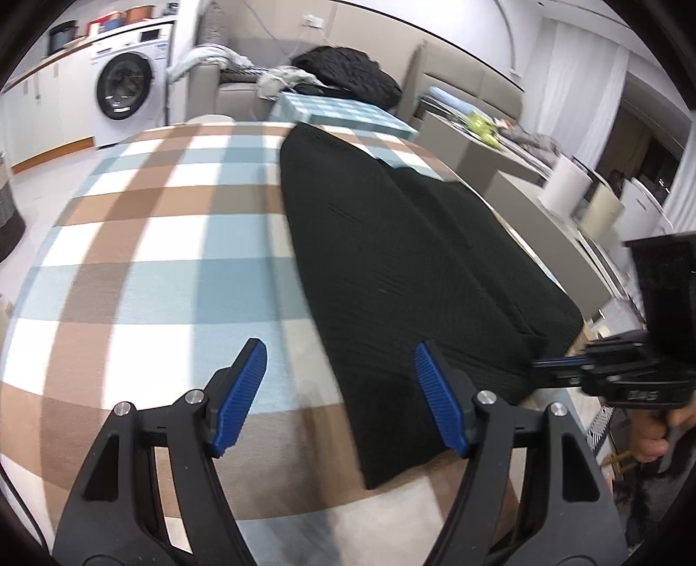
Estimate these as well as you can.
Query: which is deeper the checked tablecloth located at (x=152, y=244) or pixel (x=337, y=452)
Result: the checked tablecloth located at (x=152, y=244)
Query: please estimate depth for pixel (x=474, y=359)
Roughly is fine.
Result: 19cm
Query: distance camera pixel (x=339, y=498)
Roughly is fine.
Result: 12cm
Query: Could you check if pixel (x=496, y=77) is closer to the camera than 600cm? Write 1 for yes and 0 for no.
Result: 1
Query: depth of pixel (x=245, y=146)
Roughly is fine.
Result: 42cm
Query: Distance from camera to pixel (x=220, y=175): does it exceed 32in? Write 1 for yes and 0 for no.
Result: 0
